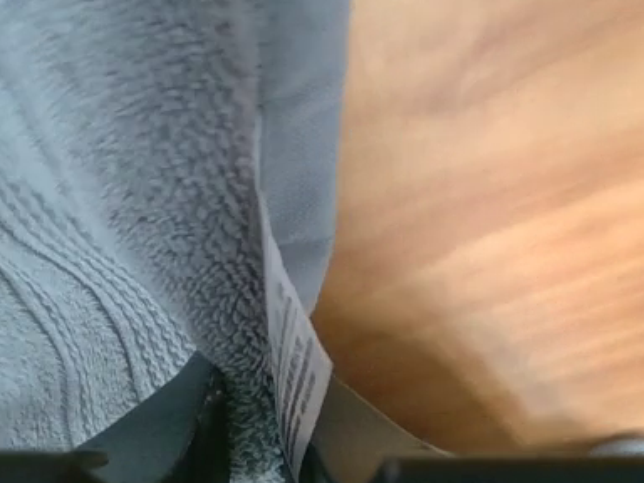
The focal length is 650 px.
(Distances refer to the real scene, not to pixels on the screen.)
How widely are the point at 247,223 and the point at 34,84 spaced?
0.183 feet

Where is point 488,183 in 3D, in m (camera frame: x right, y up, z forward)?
(0.040, 0.014, 0.160)

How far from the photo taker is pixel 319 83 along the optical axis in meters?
0.140

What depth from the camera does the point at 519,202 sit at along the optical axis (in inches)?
6.47

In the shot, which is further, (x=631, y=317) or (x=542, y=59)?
(x=631, y=317)

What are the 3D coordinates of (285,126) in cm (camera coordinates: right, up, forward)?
(-0.8, 2.6, 14.5)

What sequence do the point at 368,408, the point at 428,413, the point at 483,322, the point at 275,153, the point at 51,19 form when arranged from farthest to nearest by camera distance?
the point at 428,413 → the point at 483,322 → the point at 275,153 → the point at 51,19 → the point at 368,408

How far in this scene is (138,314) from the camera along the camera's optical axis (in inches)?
6.81

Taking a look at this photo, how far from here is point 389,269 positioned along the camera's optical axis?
0.572ft

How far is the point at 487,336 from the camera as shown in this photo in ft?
0.633

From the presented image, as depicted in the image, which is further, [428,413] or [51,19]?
[428,413]

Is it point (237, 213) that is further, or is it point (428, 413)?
point (428, 413)

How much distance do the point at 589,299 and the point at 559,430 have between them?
0.197ft

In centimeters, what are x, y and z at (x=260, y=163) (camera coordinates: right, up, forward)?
(-1.4, 1.8, 14.8)

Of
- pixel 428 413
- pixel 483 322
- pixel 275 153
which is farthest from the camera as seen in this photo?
pixel 428 413

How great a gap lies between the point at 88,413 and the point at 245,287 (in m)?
0.085

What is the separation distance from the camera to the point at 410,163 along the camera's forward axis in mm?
155

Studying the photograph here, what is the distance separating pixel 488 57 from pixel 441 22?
1.3cm

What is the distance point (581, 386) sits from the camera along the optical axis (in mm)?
210

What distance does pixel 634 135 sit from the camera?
15.5cm

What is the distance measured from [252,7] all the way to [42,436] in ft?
0.485

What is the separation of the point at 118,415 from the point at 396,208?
10.6 cm

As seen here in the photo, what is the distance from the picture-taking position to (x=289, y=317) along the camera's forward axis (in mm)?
127
